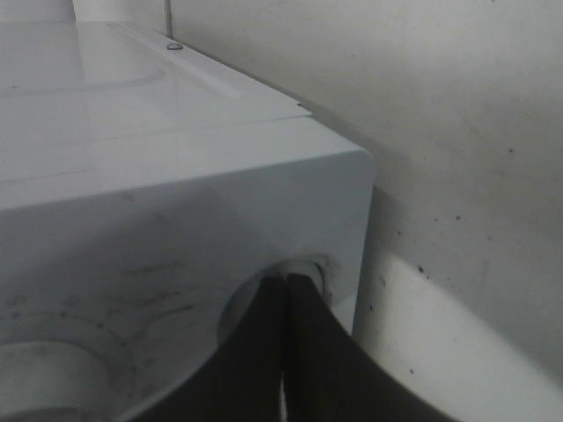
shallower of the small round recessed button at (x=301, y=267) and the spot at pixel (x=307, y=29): the small round recessed button at (x=301, y=267)
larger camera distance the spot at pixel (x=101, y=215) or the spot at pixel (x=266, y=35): the spot at pixel (x=266, y=35)
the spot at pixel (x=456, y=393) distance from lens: 0.13 m
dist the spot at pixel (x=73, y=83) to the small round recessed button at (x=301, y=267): 0.10 m
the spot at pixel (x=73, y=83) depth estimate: 0.15 m
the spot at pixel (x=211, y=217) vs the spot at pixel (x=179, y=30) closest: the spot at pixel (x=211, y=217)
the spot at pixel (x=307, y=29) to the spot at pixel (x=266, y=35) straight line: 0.03 m
